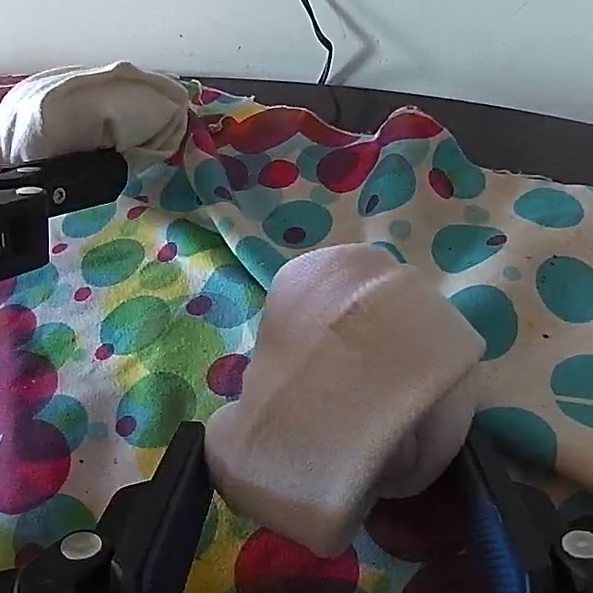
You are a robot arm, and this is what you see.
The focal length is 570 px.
the cloth located at x=354, y=327 real width = 41 mm
